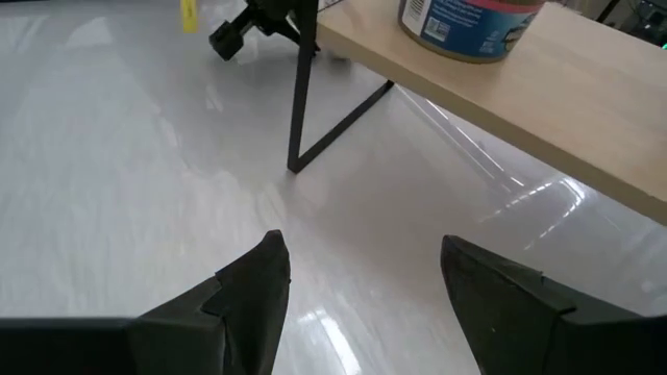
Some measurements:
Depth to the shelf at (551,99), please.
19.7 centimeters
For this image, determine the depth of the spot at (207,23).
46.9 centimeters
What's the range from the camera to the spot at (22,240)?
24.8 centimeters
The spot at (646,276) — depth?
31.6 centimeters
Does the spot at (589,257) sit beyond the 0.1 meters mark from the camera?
yes
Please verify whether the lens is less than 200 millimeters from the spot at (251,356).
yes
